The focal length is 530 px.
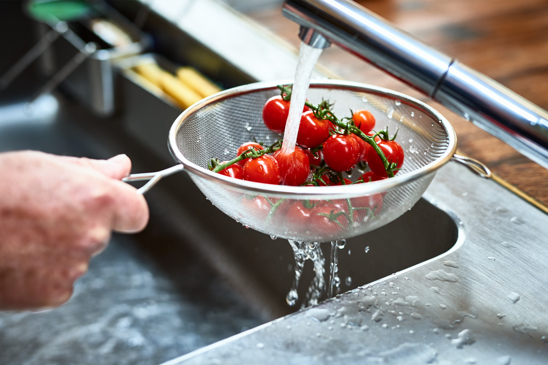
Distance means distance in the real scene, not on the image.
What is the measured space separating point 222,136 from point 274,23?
2.12 ft

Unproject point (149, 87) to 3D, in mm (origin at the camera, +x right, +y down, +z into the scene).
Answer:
(-257, -198, 1099)

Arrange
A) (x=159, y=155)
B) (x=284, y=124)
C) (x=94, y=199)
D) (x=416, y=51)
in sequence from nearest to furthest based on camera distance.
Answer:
(x=94, y=199)
(x=416, y=51)
(x=284, y=124)
(x=159, y=155)

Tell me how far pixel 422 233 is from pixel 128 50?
2.60 feet

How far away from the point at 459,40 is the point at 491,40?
0.08 metres

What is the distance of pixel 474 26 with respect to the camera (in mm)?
1301

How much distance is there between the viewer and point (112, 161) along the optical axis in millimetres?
507

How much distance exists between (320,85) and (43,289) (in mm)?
442

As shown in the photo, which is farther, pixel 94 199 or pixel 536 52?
pixel 536 52

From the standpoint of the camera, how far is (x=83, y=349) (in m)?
0.81

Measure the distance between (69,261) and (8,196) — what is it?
7 cm

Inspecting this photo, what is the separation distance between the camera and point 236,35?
1.11 metres

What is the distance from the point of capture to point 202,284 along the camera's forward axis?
2.89 feet

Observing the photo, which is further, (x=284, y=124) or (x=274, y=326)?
(x=284, y=124)

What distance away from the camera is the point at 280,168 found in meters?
0.56

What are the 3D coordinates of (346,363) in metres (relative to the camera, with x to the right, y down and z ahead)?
(0.06, 0.16, 0.47)

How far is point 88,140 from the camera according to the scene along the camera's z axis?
125cm

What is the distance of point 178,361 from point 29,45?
1387mm

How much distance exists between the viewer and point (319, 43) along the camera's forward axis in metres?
0.55

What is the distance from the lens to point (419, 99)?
962mm

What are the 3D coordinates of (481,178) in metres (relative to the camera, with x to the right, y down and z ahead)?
(0.30, -0.01, 0.77)

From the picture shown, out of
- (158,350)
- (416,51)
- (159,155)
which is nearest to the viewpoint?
(416,51)

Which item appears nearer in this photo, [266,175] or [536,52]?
[266,175]
